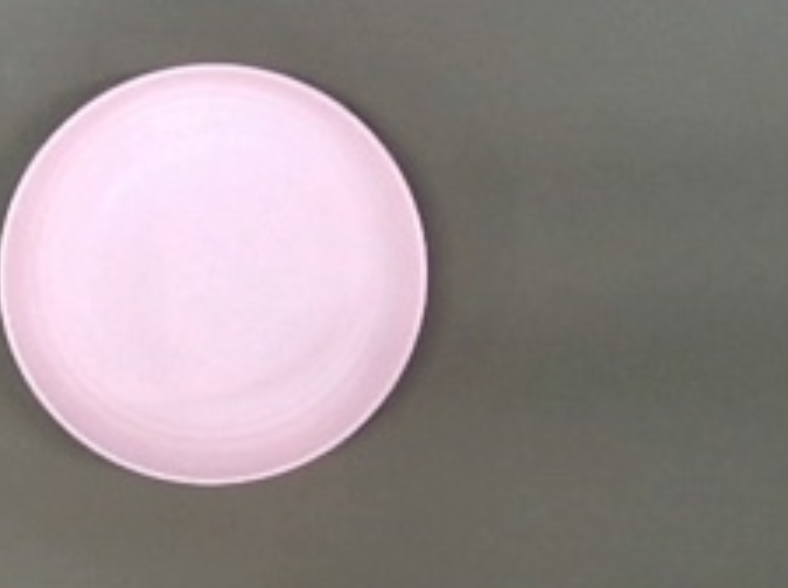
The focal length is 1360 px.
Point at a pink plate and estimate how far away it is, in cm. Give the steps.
Location: (215, 257)
Edge pixels: (1, 276), (425, 276)
Size in the image = 425 − 1 = 424 px
True size ≈ 19.7 cm
Depth = focal length × true size ÷ size in the image = 1360 × 19.7 ÷ 424 = 63.2 cm
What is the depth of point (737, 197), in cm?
64.8
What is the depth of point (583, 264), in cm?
65.2
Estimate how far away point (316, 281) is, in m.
0.65
